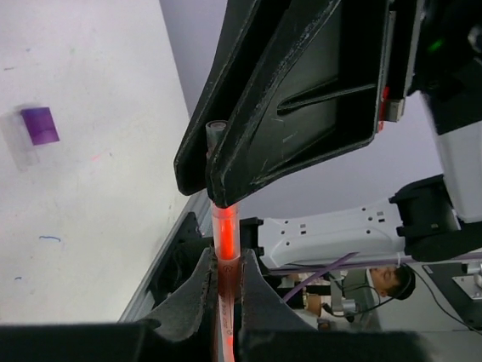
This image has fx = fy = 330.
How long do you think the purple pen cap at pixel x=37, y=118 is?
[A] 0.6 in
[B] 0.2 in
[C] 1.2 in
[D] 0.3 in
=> [C]
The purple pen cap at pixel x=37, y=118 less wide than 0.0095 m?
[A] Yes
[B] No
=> [B]
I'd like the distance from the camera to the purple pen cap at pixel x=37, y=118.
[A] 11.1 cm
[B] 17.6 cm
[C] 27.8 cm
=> [C]
